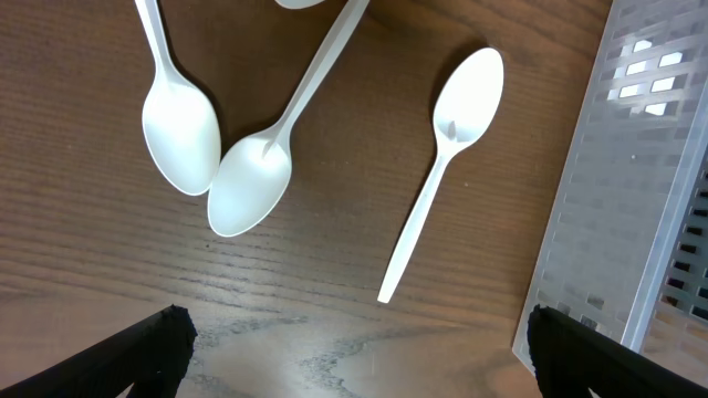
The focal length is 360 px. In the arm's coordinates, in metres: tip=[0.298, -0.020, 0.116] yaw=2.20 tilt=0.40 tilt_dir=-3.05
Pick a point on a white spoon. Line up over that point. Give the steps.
White spoon: at (470, 95)
Spot straight below the gripper: (310, 230)
Error right in the picture ≈ 0.096 m
Error up in the picture ≈ 0.082 m
Picture right, in the arm's axes = (cos(yaw), sin(yaw)) = (cos(2.20), sin(2.20)) = (-0.589, 0.808)
Picture up, in the arm's axes = (-sin(yaw), cos(yaw)) = (-0.808, -0.589)
Move = error right * picture right + error up * picture up = 0.096 * (-0.589, 0.808) + 0.082 * (-0.808, -0.589) = (-0.123, 0.029) m
Goal = tip + move = (0.298, -0.020) + (-0.123, 0.029) = (0.175, 0.009) m
Length of the move = sqrt((-0.123)^2 + 0.029^2) = 0.126 m
Already lined up (within 0.02 m)? 0.126 >= 0.02, so no
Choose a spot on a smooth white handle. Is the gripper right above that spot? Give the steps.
Smooth white handle: at (418, 213)
Spot straight below the gripper: (310, 230)
Error right in the picture ≈ 0.069 m
Error up in the picture ≈ 0.009 m
Picture right, in the arm's axes = (cos(yaw), sin(yaw)) = (cos(2.20), sin(2.20)) = (-0.589, 0.808)
Picture up, in the arm's axes = (-sin(yaw), cos(yaw)) = (-0.808, -0.589)
Move = error right * picture right + error up * picture up = 0.069 * (-0.589, 0.808) + 0.009 * (-0.808, -0.589) = (-0.048, 0.050) m
Goal = tip + move = (0.298, -0.020) + (-0.048, 0.050) = (0.250, 0.030) m
Length of the move = sqrt((-0.048)^2 + 0.050^2) = 0.069 m
Lined up (within 0.02 m)? 0.069 >= 0.02, so no
